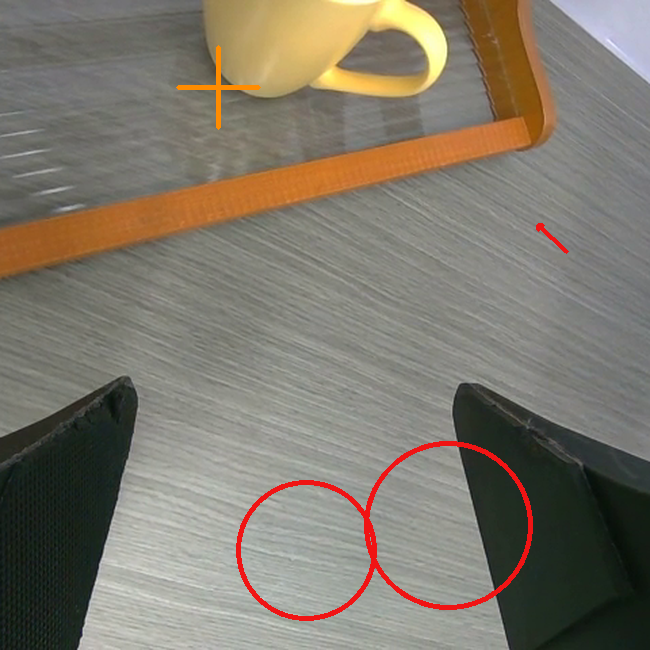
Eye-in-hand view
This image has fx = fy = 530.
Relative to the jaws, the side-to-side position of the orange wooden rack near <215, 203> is 4 centimetres to the left.
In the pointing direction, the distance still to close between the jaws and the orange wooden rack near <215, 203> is 14 centimetres.
